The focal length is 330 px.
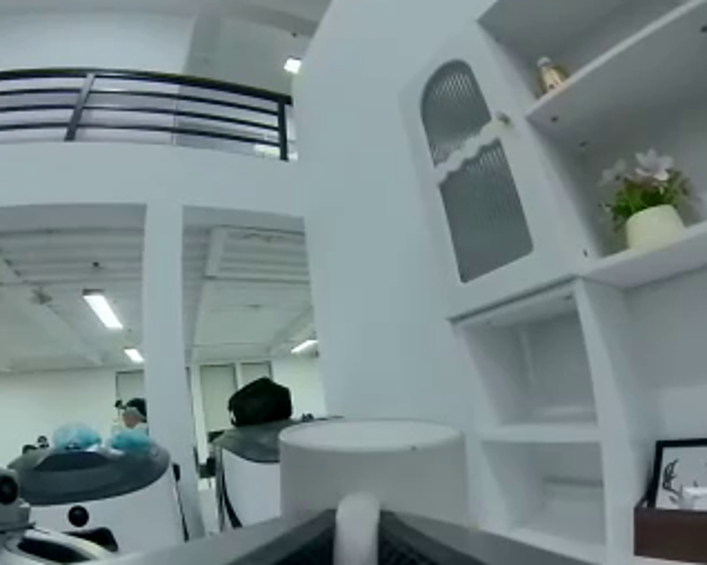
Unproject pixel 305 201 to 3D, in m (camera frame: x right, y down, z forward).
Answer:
(-0.331, -0.571, 2.364)

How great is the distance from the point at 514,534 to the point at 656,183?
0.74 m

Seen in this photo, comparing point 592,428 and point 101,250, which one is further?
point 101,250

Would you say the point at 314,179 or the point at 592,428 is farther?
the point at 314,179

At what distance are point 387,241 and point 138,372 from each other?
470.8cm

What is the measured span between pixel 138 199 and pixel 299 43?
2.02 metres

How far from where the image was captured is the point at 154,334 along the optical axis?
1.62 m

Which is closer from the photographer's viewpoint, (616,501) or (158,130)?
(616,501)

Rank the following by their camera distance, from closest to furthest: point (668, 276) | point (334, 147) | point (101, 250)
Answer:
point (668, 276) < point (334, 147) < point (101, 250)

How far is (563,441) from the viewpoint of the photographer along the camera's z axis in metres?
0.46

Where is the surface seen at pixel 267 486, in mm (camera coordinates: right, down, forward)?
(-279, 632, 916)

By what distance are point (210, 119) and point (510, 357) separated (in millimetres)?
2792

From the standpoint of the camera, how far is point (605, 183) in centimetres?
55.0

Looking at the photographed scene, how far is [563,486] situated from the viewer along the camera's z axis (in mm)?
628

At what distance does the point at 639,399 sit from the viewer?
49.2 centimetres

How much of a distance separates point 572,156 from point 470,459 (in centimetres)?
69.7

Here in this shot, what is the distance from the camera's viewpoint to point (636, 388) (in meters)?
0.50

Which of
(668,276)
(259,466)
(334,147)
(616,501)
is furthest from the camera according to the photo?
(334,147)

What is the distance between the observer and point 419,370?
3.864ft

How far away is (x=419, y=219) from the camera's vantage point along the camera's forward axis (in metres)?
1.25

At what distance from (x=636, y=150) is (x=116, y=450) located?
4.805ft

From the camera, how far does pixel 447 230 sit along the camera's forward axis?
73.6 cm

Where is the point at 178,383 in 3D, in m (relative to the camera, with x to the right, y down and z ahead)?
(-0.919, 0.498, 1.586)
